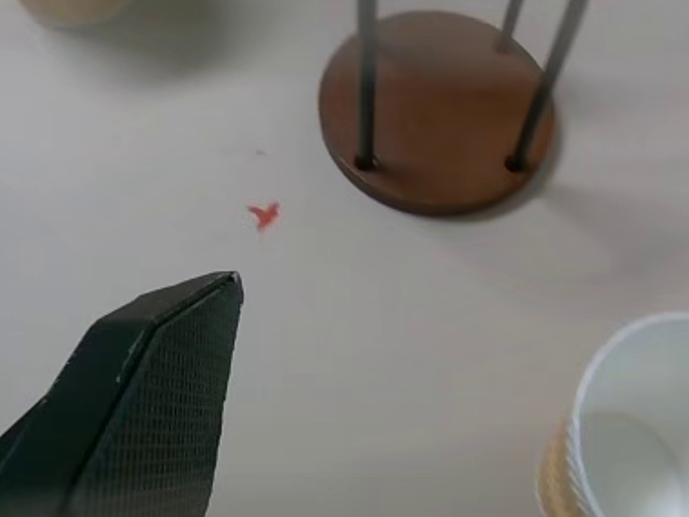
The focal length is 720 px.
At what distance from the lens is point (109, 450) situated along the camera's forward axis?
66 millimetres

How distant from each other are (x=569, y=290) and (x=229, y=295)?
8.43 inches

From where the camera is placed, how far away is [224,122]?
312 millimetres

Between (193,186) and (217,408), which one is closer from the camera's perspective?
(217,408)

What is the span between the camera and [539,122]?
0.30 meters

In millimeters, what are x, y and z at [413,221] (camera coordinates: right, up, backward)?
(29, 15, -295)

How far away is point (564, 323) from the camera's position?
279mm

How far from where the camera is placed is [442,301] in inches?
11.10

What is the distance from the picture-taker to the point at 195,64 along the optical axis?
323 mm

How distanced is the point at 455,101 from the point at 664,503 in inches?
7.17

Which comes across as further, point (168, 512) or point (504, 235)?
point (504, 235)

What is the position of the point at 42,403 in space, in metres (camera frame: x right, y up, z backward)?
(-0.028, -0.013, -0.070)

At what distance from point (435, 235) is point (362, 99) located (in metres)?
0.06

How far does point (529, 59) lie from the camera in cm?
32.3

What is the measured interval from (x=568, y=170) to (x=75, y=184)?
206 mm

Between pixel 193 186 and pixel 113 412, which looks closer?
pixel 113 412

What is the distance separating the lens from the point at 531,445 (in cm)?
26.0

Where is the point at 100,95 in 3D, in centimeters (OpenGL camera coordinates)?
(-10.4, 7.0, -31.7)

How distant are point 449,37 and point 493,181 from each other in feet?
0.25

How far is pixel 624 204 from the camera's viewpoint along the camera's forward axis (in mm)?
298

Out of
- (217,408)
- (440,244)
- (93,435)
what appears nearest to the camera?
(93,435)

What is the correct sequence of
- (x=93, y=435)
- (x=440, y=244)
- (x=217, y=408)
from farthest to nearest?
(x=440, y=244) > (x=217, y=408) > (x=93, y=435)

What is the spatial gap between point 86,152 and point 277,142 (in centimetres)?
7.8
